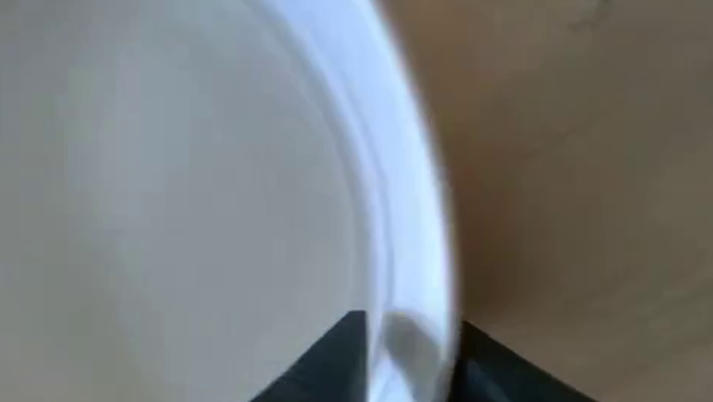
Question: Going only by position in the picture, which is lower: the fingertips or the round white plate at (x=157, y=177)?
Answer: the fingertips

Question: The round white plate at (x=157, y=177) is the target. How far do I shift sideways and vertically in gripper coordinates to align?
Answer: left by 2.5in, then up by 1.2in

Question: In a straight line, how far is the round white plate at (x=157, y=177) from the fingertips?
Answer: approx 3.0in

